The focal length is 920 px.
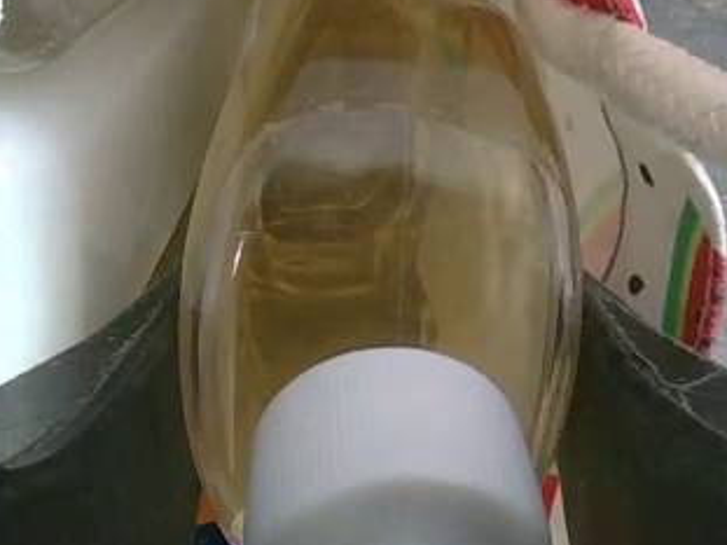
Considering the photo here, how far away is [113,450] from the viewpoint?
0.305 feet

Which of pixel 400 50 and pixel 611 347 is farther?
pixel 400 50

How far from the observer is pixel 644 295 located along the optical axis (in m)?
0.139

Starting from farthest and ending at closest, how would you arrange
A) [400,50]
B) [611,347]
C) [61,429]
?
[400,50]
[611,347]
[61,429]

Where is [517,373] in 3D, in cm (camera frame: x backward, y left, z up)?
(-11.8, -2.0, -1.3)

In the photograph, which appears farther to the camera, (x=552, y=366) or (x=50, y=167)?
(x=552, y=366)

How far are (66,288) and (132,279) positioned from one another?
2.0cm

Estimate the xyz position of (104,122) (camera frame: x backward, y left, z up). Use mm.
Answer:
(-107, 30, 18)

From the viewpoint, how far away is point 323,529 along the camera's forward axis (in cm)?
9.2

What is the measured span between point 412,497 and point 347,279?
31 mm

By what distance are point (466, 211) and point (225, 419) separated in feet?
0.130

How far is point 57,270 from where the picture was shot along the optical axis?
10.4 cm

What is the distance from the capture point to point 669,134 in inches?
3.94

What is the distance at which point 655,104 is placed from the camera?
0.099 m

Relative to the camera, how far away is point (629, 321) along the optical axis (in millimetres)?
116

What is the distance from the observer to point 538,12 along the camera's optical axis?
0.390ft
